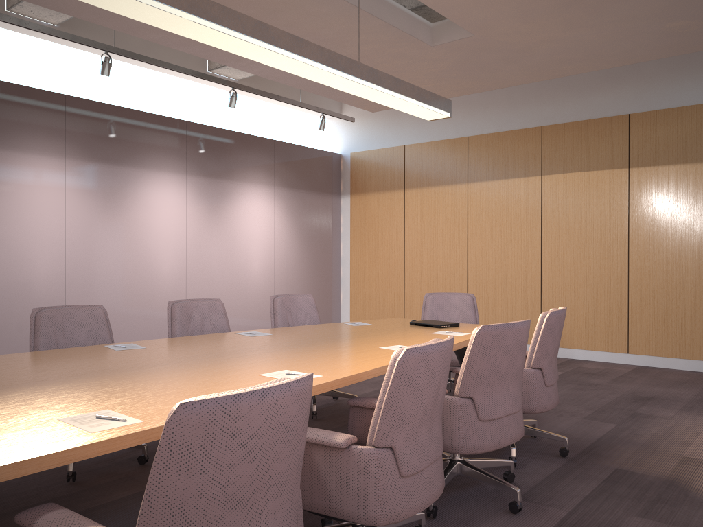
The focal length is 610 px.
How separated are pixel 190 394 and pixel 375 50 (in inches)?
155

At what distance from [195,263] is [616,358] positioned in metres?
5.43

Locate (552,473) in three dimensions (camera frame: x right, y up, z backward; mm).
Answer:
(1187, -1239, -3586)

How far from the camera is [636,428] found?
15.0 feet

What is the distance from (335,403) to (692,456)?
2.74 metres

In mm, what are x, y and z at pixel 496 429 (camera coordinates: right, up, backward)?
(710, -815, -2993)

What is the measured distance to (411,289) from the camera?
9.34m

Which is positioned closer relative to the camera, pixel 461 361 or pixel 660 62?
pixel 461 361

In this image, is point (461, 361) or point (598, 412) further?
point (598, 412)

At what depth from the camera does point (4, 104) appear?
6.09m

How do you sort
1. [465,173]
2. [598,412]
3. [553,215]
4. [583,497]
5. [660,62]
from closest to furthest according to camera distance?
[583,497]
[598,412]
[660,62]
[553,215]
[465,173]

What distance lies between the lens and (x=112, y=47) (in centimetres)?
562

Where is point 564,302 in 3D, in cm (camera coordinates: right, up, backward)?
(276, -50, -788)

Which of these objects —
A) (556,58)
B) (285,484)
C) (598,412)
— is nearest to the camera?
(285,484)

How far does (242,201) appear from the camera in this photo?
8532 millimetres

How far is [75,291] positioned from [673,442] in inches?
231

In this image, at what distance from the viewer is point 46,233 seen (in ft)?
21.1

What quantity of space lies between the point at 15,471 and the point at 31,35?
6.44 m

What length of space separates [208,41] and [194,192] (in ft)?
16.0

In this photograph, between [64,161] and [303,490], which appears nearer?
[303,490]

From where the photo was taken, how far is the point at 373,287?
9798mm

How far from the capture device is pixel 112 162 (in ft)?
23.0

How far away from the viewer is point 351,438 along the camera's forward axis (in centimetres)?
218
